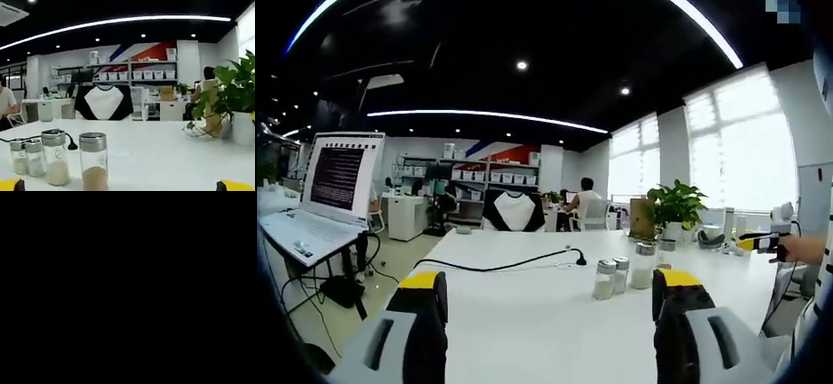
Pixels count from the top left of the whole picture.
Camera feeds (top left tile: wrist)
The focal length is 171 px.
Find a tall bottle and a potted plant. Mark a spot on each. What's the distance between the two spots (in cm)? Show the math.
Tall bottle: pixel (93, 163), depth ~ 30.4 cm
Potted plant: pixel (250, 94), depth ~ 46.2 cm
Gap across the image ~ 51.8 cm
Depth gap = 46.2 - 30.4 = 15.8 cm
Distance = sqrt(gap across the image**2 + depth gap**2) = sqrt(51.8**2 + 15.8**2) = 54.2 cm
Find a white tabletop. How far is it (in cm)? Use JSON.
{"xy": [163, 180], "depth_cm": 36.1}
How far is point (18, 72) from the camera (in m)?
4.962
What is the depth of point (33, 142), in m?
0.371
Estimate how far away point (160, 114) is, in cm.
280.6
